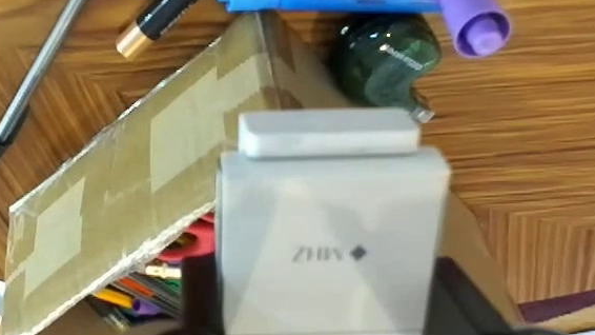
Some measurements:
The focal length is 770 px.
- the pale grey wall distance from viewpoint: not in view
- distance from camera to the pen seen at (38, 67): 36cm
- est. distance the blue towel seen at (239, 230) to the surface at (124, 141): not visible
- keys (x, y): not found
- the surface at (312, 87) depth value: 36cm
- camera-to-small battery distance: 35cm
- straight-line distance the surface at (434, 178) to the surface at (320, 45): 25cm
